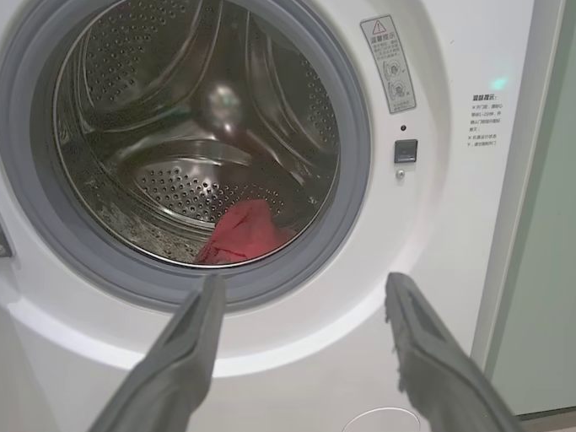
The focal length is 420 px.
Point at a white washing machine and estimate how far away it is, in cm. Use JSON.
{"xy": [148, 87], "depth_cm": 67.7}
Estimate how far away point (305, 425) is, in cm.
56.7
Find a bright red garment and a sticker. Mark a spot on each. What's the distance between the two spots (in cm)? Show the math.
Bright red garment: at (246, 237), depth ≈ 63.7 cm
Sticker: at (381, 35), depth ≈ 35.2 cm
Gap across the image ≈ 23.8 cm
Depth gap = 63.7 − 35.2 = 28.5 cm
Straight-line distance = √(gap across the image² + depth gap²) = √(23.8² + 28.5²) = 37.1 cm
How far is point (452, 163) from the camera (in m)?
0.396
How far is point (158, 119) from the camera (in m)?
0.716
